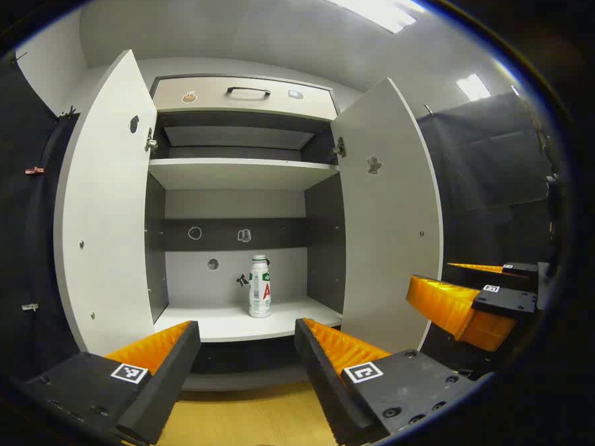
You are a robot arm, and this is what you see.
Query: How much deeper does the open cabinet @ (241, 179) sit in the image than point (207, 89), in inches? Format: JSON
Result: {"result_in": 6.8}
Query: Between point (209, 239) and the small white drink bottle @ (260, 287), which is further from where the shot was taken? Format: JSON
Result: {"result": "point (209, 239)"}
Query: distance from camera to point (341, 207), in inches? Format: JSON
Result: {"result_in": 22.7}
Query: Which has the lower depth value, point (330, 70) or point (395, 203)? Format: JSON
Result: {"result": "point (395, 203)"}
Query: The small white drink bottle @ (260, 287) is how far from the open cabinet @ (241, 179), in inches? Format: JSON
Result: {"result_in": 14.1}
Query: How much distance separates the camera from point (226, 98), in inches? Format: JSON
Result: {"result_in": 17.8}
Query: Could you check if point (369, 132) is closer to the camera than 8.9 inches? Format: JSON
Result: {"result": false}
